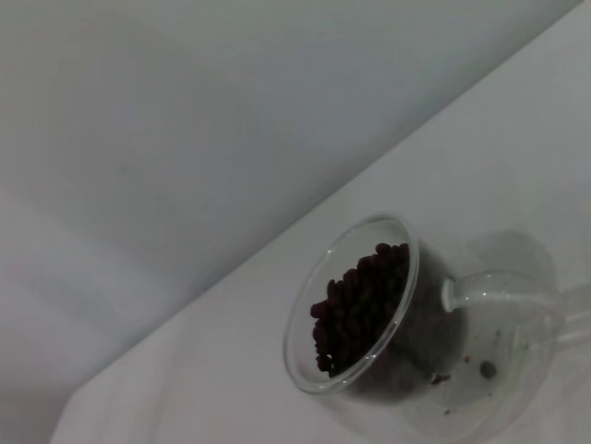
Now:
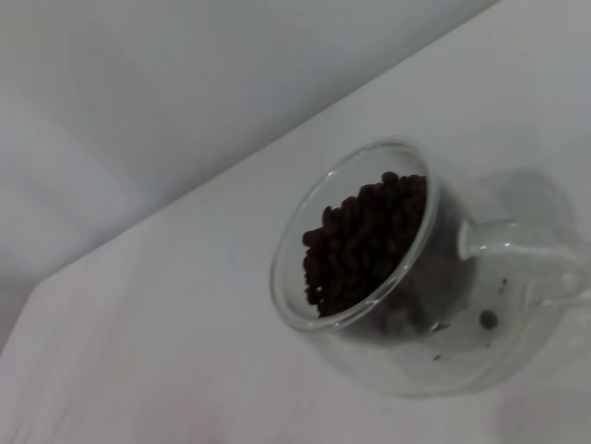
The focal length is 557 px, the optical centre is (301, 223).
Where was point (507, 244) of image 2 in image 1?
[484, 294]
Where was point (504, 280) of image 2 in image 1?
[498, 332]
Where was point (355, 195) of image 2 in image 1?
[355, 267]
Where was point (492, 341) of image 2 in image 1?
[494, 390]
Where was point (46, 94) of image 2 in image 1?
[76, 211]
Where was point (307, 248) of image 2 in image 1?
[315, 320]
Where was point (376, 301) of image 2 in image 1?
[374, 355]
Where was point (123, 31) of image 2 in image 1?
[142, 149]
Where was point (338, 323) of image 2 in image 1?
[344, 381]
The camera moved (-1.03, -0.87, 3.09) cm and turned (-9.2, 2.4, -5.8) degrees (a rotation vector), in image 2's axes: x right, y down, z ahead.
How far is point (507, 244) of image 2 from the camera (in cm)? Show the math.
In image 1: (484, 294)
Lens distortion: small
Corrected for the turn = (484, 294) rotated by (9.2, -2.4, 5.8) degrees = (453, 221)
Parallax in x = 453 - 507 = -54 px
Pixels from centre = 453 - 301 = 152 px
Depth = (focal length × move right - pixels from centre × move ahead) / parallax = (557 × (-1.03) - 152 × 3.09) / (-54) = (-573.71 - 469.68) / (-54) = -1043.39 / (-54) = 19.3 cm
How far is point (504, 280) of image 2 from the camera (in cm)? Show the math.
In image 1: (498, 332)
Lens distortion: small
Corrected for the turn = (498, 332) rotated by (9.2, -2.4, 5.8) degrees = (461, 258)
Parallax in x = 461 - 504 = -43 px
Pixels from centre = 461 - 301 = 160 px
Depth = (focal length × move right - pixels from centre × move ahead) / parallax = (557 × (-1.03) - 160 × 3.09) / (-43) = (-573.71 - 494.4) / (-43) = -1068.11 / (-43) = 24.8 cm
